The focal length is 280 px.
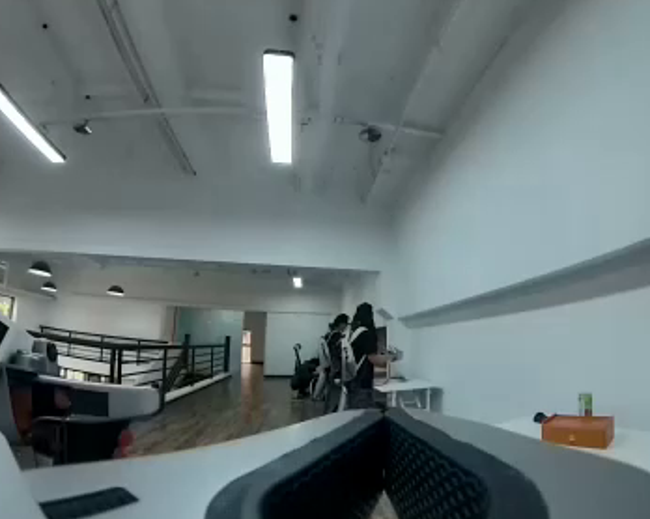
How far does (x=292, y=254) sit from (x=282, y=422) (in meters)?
2.332

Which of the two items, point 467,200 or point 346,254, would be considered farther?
point 346,254

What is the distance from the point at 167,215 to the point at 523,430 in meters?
4.238

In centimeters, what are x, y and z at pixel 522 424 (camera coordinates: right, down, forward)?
(86.4, 76.6, 95.9)

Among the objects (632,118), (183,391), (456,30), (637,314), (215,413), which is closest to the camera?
(632,118)

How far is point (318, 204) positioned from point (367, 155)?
101.8 centimetres

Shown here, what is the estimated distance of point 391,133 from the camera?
257.6cm

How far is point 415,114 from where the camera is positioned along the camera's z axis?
2.274 meters

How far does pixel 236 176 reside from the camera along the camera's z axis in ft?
12.720

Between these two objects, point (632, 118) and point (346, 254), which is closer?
point (632, 118)

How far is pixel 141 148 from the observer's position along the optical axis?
3416mm

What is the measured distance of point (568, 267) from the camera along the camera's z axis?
1.012 metres

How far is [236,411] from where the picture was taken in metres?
4.118

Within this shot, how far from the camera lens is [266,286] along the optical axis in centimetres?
579.5

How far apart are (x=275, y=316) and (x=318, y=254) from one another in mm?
2655

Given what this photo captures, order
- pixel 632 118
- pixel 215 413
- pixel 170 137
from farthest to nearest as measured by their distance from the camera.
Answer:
pixel 215 413 > pixel 170 137 > pixel 632 118

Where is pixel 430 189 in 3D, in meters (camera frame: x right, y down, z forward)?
(1.038, -0.720, 2.655)

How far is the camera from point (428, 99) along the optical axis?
6.857 ft

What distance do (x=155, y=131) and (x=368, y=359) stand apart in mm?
3517

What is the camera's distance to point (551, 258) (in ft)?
3.565

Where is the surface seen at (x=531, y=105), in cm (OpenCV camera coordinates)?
(112.8, -91.4, 122.4)

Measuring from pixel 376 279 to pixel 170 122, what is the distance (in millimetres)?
3207

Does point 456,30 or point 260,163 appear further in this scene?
point 260,163
